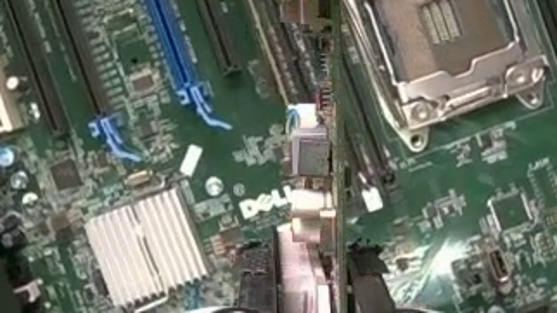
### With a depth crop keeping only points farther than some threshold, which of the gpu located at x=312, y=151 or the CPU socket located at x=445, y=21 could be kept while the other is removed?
the CPU socket

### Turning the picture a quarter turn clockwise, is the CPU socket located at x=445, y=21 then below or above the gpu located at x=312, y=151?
below

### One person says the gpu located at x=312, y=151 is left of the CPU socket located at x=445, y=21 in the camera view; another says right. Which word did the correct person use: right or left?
left

